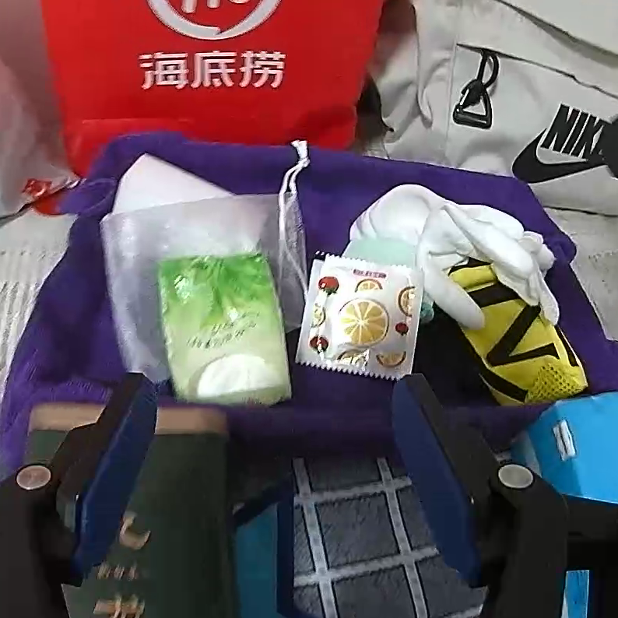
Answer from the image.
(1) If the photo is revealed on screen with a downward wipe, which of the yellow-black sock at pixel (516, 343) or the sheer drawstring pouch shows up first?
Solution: the sheer drawstring pouch
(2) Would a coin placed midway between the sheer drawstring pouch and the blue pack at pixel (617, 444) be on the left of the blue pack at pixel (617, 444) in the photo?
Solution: yes
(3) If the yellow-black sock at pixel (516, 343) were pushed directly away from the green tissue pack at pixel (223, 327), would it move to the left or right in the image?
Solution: right
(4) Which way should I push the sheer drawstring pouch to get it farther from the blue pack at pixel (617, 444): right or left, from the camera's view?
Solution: left
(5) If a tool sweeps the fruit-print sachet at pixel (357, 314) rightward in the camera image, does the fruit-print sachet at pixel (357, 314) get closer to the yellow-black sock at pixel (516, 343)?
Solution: yes
